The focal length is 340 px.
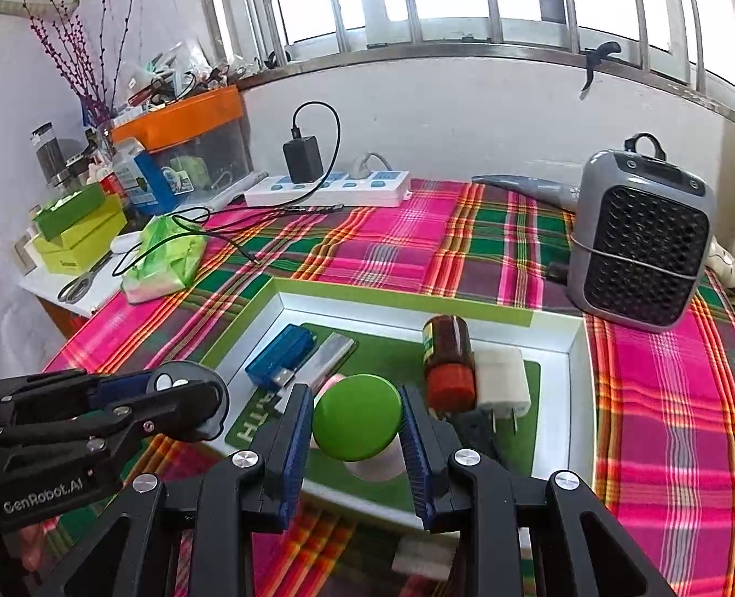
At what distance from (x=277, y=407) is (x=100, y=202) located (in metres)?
0.56

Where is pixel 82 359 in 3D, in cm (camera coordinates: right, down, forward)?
(-32.2, 6.7, 27.5)

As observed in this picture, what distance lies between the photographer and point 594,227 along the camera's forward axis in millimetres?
193

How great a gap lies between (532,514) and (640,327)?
0.23m

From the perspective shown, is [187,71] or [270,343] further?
[187,71]

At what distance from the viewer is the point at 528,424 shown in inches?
6.91

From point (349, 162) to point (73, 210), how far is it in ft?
1.78

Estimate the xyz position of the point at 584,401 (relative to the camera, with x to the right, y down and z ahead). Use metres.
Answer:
(0.125, 0.057, 0.157)

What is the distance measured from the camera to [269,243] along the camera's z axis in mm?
400

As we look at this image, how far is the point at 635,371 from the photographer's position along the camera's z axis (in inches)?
7.27

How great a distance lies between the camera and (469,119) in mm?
511

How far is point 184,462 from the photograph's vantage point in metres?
0.18

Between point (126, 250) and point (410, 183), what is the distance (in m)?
0.48

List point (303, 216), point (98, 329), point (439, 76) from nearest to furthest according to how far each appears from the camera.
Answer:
1. point (98, 329)
2. point (303, 216)
3. point (439, 76)

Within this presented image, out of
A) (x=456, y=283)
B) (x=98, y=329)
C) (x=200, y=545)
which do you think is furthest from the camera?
(x=98, y=329)

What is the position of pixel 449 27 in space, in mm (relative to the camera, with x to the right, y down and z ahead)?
(151, -482, 442)

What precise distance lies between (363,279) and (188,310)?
7.24 inches

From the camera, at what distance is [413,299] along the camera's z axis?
0.23m

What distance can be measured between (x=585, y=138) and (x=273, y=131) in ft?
2.03

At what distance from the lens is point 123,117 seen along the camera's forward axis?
479mm

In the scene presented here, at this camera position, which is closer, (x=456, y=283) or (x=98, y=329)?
(x=456, y=283)

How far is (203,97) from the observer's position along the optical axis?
1.593ft

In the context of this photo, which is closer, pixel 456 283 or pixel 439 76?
pixel 456 283
